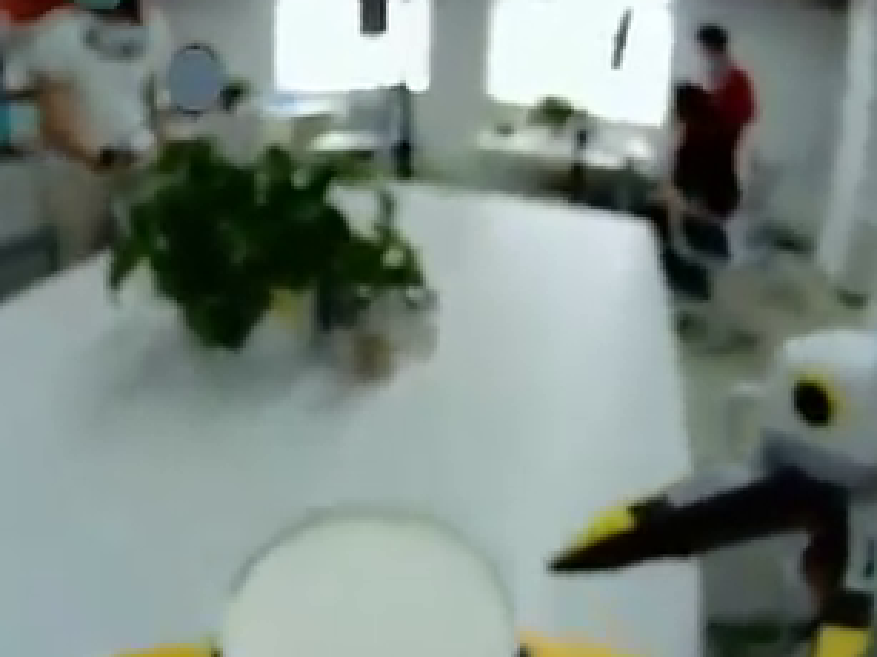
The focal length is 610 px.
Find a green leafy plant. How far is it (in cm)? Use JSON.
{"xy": [224, 232], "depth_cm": 64.4}
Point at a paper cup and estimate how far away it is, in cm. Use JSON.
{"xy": [369, 647], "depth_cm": 9.2}
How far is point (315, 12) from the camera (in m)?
4.902
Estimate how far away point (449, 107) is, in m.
4.855
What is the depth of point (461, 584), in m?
0.100
